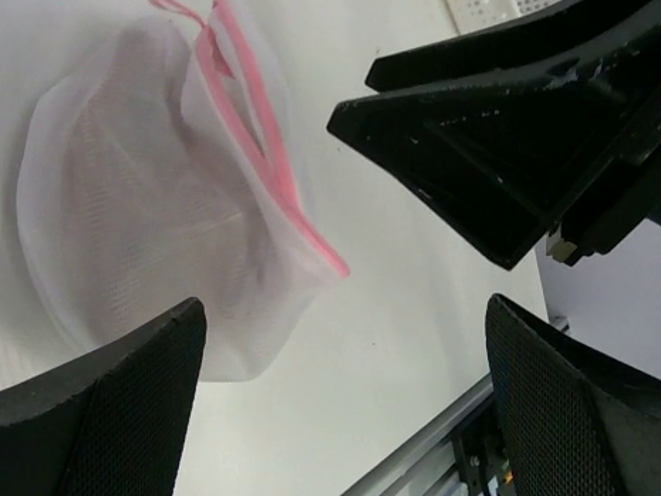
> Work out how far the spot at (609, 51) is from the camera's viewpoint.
0.141 meters
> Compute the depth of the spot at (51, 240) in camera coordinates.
0.279 meters
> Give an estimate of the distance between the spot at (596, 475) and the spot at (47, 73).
0.304 meters
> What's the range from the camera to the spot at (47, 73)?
0.288 meters
